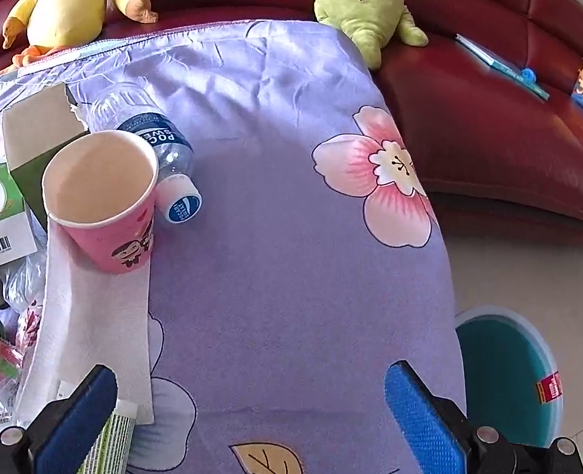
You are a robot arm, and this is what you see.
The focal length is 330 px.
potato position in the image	not visible
camera range to the white tissue	0.20 metres
pink paper cup (x, y)	x=106, y=203
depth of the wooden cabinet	not visible
point x=319, y=133 to the teal bin at pixel x=505, y=374 dist	0.38 metres
